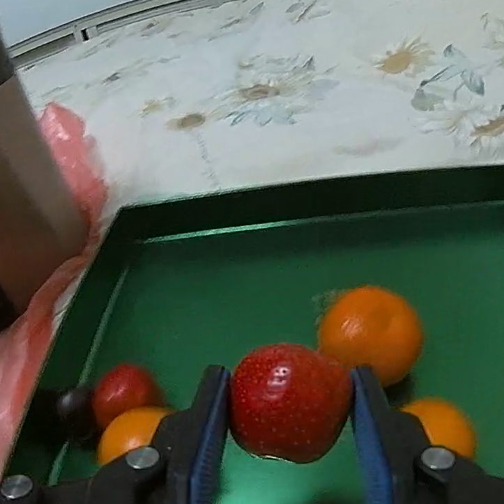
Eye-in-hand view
**Question:** how far between the green tray @ x=190, y=283 and the small red fruit @ x=291, y=396
**Answer:** 7.0 inches.

**Question:** Is the breadth of the small red fruit @ x=291, y=396 smaller than 0.62 inches?
**Answer:** Nope.

**Question:** Which of these two is further from the camera: the small red fruit @ x=291, y=396, the green tray @ x=190, y=283?
**Answer:** The green tray.

